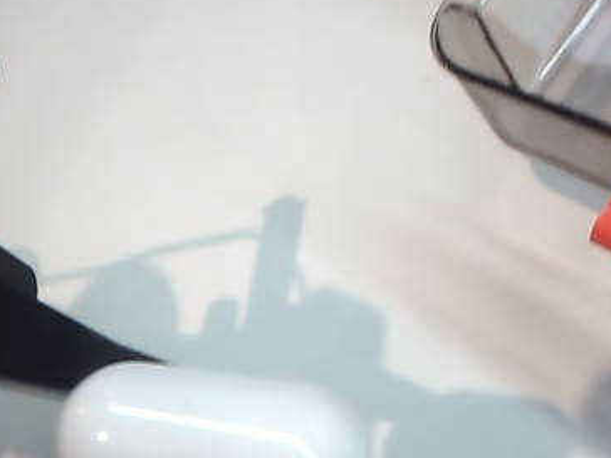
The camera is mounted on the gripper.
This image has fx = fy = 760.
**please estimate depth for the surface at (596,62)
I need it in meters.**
Maybe 0.279 m.

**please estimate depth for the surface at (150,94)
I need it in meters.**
Maybe 0.403 m.

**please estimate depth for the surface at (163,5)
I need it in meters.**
Maybe 0.431 m.

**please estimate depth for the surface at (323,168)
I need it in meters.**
Maybe 0.322 m.

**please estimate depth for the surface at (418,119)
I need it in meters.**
Maybe 0.308 m.

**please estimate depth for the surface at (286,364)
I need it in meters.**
Maybe 0.289 m.

